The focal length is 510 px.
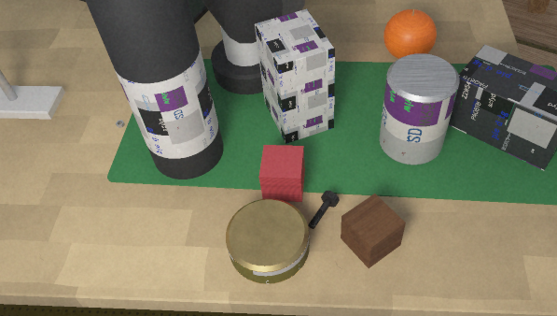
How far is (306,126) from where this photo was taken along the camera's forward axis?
62.0 centimetres

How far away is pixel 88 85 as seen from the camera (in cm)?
72.9

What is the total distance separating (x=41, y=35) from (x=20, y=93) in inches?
5.91

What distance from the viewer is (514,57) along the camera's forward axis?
0.586 meters

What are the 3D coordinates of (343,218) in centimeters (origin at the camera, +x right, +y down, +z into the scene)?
(6.5, 6.0, 51.0)

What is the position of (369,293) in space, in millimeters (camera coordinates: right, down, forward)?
(90, 133, 506)

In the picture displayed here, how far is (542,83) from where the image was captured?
0.557m

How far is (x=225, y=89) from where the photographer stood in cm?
69.3

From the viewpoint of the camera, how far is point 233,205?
1.912ft

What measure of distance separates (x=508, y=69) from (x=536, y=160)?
0.348ft

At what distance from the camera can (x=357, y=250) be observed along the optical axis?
0.521m

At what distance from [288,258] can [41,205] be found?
12.23 inches

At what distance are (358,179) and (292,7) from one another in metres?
0.329

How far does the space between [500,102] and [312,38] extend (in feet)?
0.708

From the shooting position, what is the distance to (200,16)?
80.3 centimetres

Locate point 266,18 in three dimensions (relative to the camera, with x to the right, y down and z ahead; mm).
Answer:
(-15, -168, 614)

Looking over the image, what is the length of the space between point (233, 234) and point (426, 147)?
0.765ft

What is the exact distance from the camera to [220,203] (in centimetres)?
58.6
